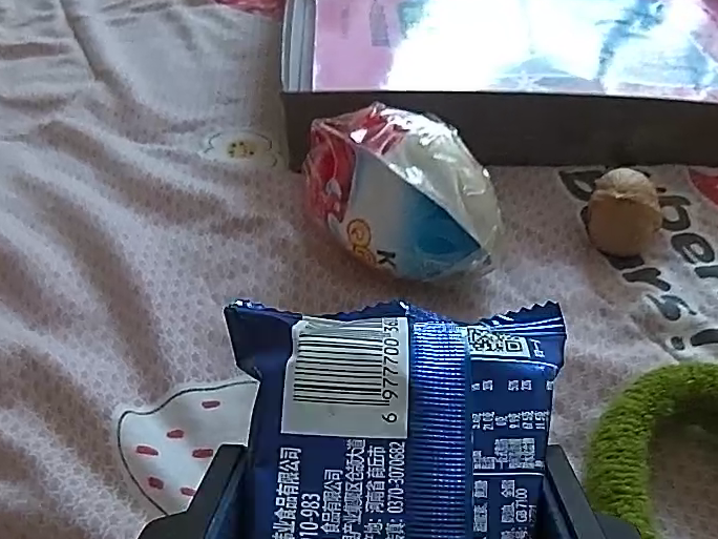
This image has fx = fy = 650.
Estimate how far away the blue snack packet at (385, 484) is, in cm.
11.0
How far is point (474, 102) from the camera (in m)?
0.244
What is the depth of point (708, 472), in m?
0.163
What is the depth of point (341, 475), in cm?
10.5
